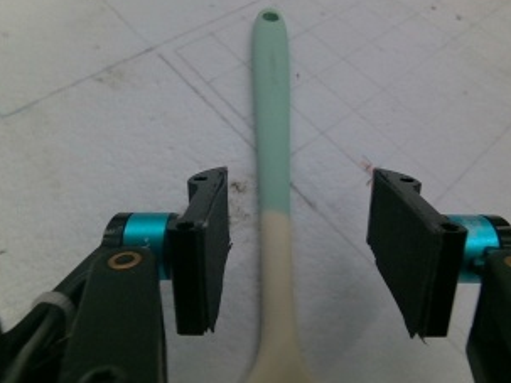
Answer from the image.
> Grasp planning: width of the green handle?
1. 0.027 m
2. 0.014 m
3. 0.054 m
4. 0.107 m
2.
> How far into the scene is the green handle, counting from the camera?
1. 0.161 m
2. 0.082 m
1.
